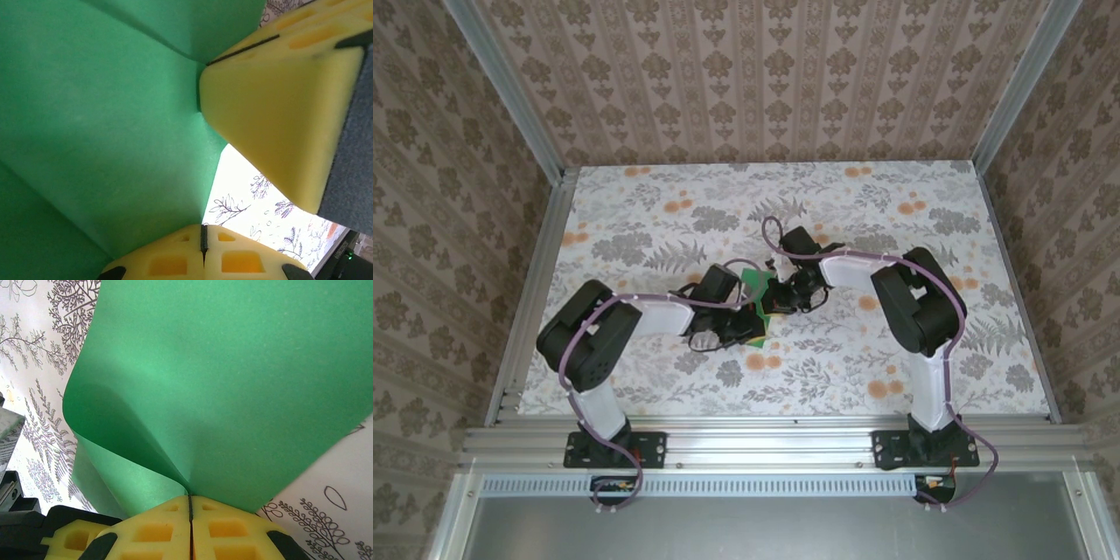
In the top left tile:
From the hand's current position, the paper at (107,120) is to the left.
